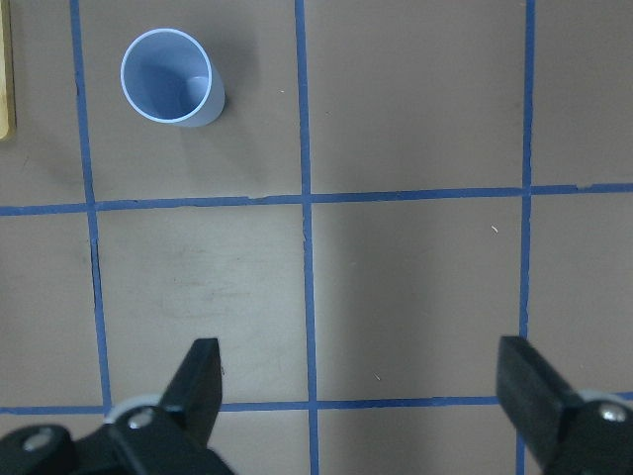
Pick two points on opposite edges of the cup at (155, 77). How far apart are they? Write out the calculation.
True span: about 8.4 cm
Endpoints: (121, 77), (220, 77)
Span in pixels = 220 - 121 = 99 px
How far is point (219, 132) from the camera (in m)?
0.50
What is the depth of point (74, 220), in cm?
51.5
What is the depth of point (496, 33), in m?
0.48
